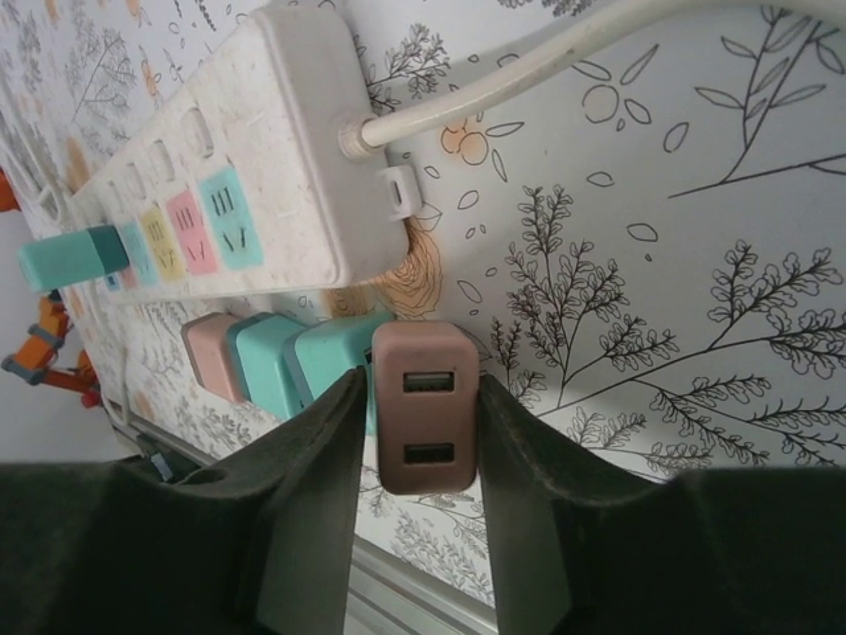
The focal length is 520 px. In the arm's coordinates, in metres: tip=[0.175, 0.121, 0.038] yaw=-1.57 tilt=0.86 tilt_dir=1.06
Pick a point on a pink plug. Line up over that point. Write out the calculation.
Pink plug: pixel (423, 429)
Spot straight below the gripper: (478, 349)
Gap right in the image ≈ 0.017 m, ignoring height (the point only appears left of the landing spot because of the viewpoint)
Gap up in the image ≈ 0.002 m
Image right, in the arm's axes = (cos(yaw), sin(yaw)) = (cos(-1.57), sin(-1.57)) = (0.001, -1.000)
Image up, in the arm's axes = (-sin(yaw), cos(yaw)) = (1.000, 0.001)
Move = gap right · image right + gap up · image up = 0.017 · (0.001, -1.000) + 0.002 · (1.000, 0.001) = (0.002, -0.017) m
New position = tip + move = (0.175, 0.121) + (0.002, -0.017) = (0.177, 0.104) m
Distance to move = √(0.002² + (-0.017)²) = 0.017 m
Already lined up (within 0.02 m)? 0.017 < 0.02, so yes
